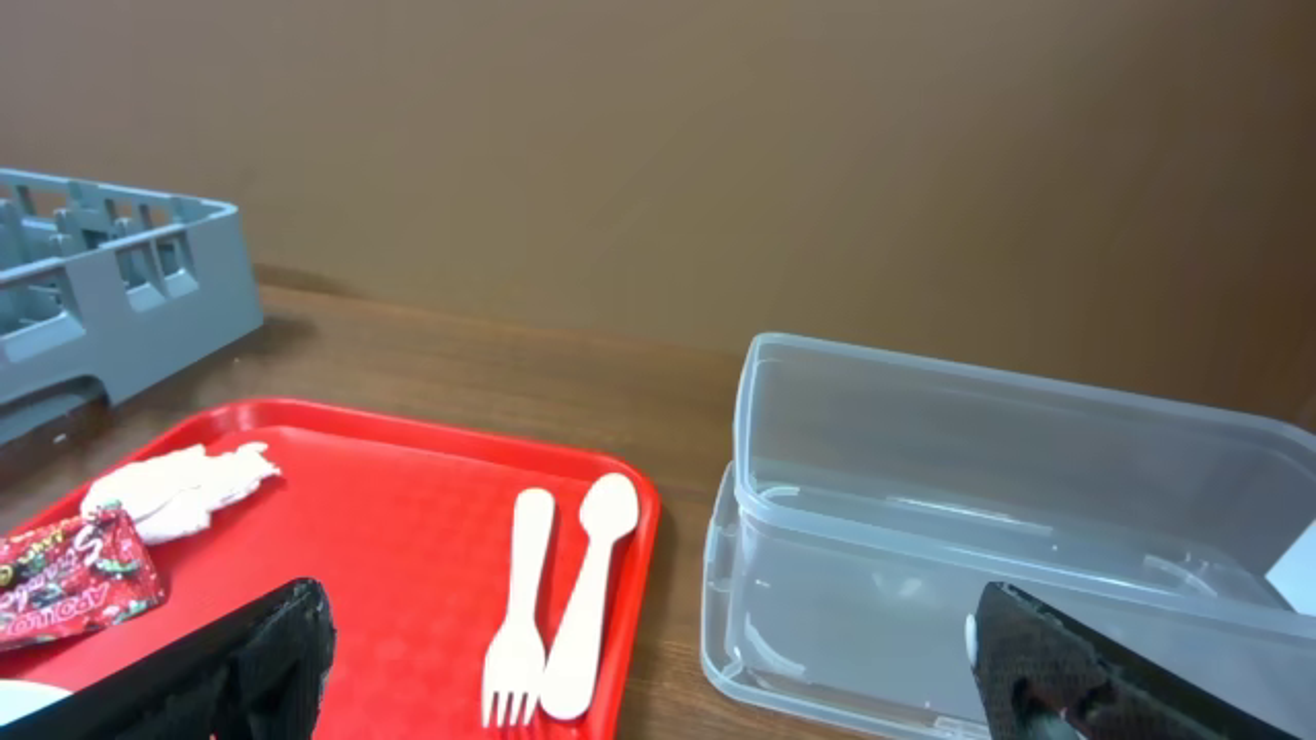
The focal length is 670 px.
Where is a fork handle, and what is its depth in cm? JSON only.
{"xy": [531, 514], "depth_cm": 37.3}
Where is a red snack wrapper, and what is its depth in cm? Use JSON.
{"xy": [79, 582], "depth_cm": 29.0}
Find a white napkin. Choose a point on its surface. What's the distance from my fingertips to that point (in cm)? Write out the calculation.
Where the fingertips would meet: at (650, 612), depth ≈ 9.5 cm
White napkin: at (175, 486), depth ≈ 33.1 cm
Forward = object depth - fingertip depth = 33.1 - 9.5 = 23.6 cm
Right of the fingertips ≈ -23.9 cm
Down from the fingertips ≈ 2.5 cm
Total distance = √(forward² + right² + down²) = √(23.6² + (-23.9)² + 2.5²) = 33.7 cm
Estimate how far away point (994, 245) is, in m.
0.54
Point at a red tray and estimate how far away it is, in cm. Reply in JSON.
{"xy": [381, 516], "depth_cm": 37.2}
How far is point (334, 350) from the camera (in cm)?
54.9
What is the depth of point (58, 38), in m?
0.59
